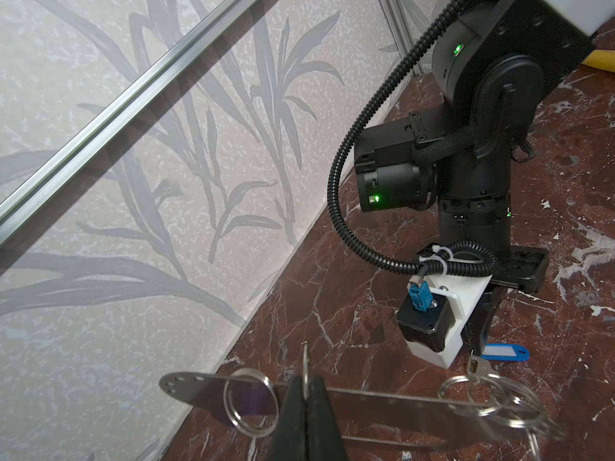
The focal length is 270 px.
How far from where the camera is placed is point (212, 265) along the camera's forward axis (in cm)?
54.9

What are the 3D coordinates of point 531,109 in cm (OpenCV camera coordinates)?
(14.4, -7.3, 17.7)

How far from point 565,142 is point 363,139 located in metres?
0.350

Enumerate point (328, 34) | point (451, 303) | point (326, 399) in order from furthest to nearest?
1. point (328, 34)
2. point (451, 303)
3. point (326, 399)

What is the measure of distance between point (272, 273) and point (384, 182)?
0.438 meters

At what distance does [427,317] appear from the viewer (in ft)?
0.652

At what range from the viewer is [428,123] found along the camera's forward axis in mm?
230

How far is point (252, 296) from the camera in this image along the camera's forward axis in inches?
23.95

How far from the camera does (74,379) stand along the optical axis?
1.425 ft

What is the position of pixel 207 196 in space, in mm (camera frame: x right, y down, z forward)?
(-192, -61, 529)

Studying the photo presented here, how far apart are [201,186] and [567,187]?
1.835 ft

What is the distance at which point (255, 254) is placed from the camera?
603 millimetres

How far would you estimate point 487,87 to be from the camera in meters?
0.176

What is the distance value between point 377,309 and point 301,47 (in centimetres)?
54.0

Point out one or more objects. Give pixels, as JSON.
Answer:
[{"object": "keyring", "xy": [227, 403]}]

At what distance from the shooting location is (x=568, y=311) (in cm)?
27.7

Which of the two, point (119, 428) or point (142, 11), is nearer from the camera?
point (142, 11)

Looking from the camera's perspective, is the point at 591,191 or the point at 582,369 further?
the point at 591,191
